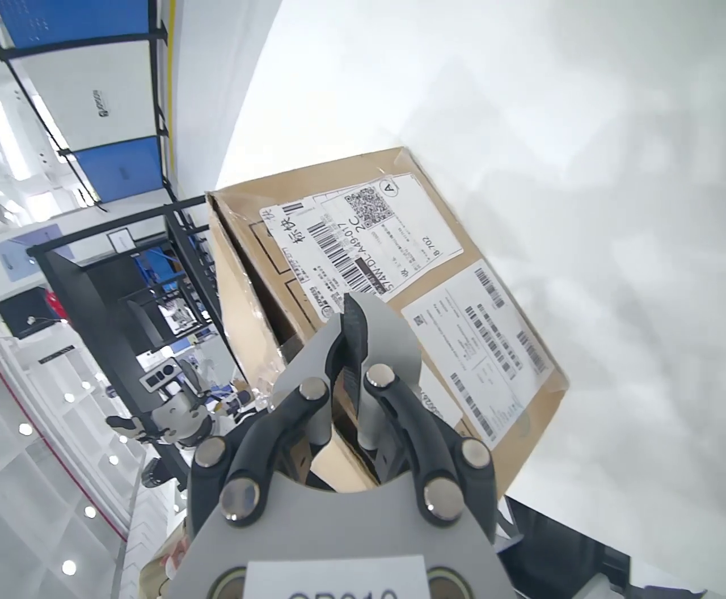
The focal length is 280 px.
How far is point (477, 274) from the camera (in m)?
0.202
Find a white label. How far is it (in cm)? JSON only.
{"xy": [467, 323], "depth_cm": 18.1}
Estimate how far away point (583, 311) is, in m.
0.180
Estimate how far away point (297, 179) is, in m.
0.166
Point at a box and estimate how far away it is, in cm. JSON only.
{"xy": [306, 236], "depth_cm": 15.6}
